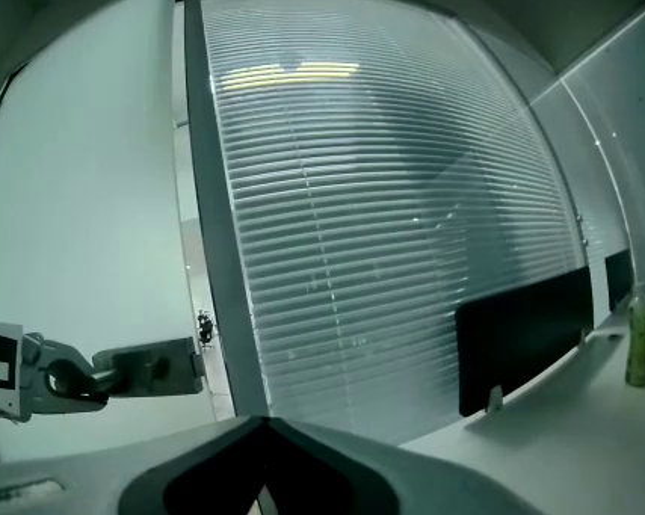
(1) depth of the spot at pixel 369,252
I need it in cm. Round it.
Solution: around 45 cm
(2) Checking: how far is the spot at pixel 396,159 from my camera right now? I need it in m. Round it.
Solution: around 0.51 m
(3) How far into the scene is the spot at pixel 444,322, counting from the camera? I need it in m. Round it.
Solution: around 0.46 m
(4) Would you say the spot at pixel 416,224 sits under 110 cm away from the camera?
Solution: yes
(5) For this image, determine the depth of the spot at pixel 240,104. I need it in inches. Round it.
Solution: around 18 in
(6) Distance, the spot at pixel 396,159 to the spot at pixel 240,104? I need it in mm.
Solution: around 361 mm
